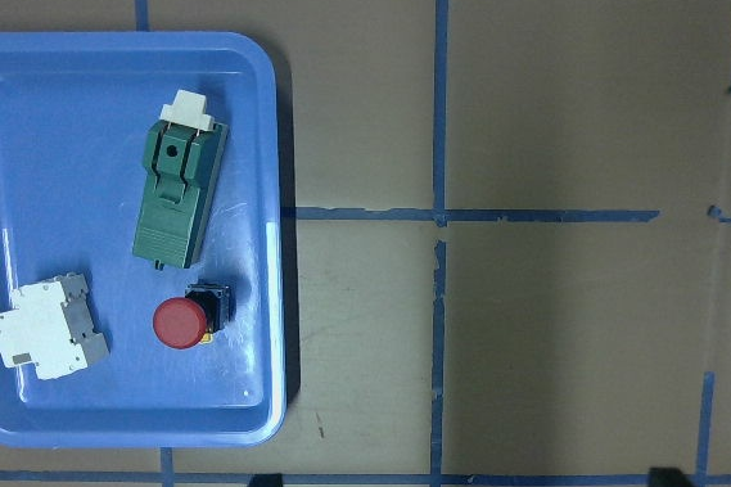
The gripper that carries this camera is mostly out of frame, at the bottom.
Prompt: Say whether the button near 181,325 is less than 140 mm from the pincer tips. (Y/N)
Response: N

